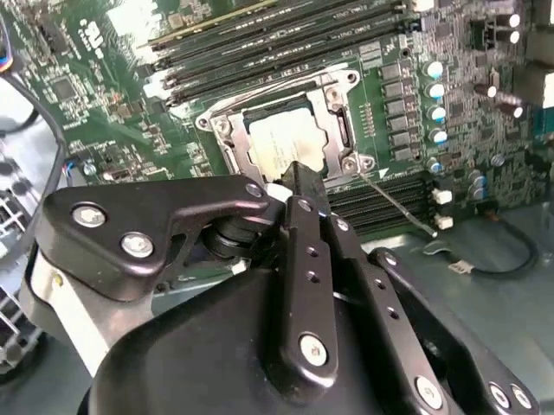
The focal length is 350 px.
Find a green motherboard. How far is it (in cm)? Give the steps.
Pixel: (158, 88)
Opposite edges: (57, 118), (534, 118)
Size in pixels = 534 - 57 = 477 px
Actual size ≈ 29.9 cm
Depth = focal length · actual size / size in pixels = 350 · 29.9 / 477 = 21.9 cm
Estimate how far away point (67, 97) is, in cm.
21.1
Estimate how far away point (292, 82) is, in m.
0.201
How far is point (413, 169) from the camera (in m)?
0.227
